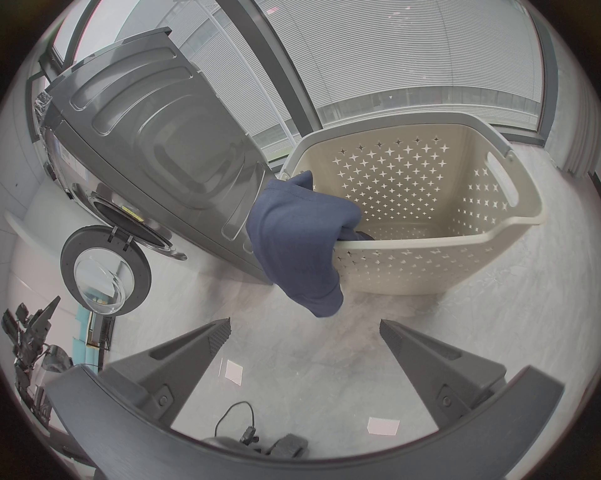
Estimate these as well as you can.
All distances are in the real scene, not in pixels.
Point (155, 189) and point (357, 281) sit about 0.46 meters from each other.
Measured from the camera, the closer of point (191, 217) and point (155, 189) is point (155, 189).
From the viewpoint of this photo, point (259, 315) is 0.55 meters away.
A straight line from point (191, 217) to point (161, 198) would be 0.07 meters long.
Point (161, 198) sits 0.25 meters from the camera.
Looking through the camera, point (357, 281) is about 0.35 meters away.
